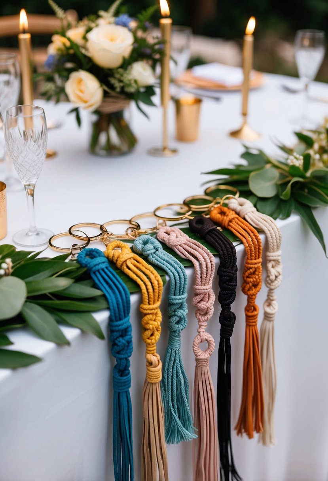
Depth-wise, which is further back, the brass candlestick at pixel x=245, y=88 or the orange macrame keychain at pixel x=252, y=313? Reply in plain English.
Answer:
When the brass candlestick at pixel x=245, y=88 and the orange macrame keychain at pixel x=252, y=313 are compared by camera distance, the farther is the brass candlestick.
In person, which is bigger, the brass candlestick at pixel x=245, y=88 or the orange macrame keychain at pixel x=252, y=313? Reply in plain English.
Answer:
If the brass candlestick at pixel x=245, y=88 and the orange macrame keychain at pixel x=252, y=313 were placed side by side, the bigger would be the orange macrame keychain.
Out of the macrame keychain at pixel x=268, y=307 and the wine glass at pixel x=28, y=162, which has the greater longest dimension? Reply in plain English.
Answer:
Of the macrame keychain at pixel x=268, y=307 and the wine glass at pixel x=28, y=162, the bigger one in real life is the macrame keychain.
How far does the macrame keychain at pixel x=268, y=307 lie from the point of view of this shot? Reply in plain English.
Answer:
The macrame keychain at pixel x=268, y=307 is at a depth of 1034 mm.
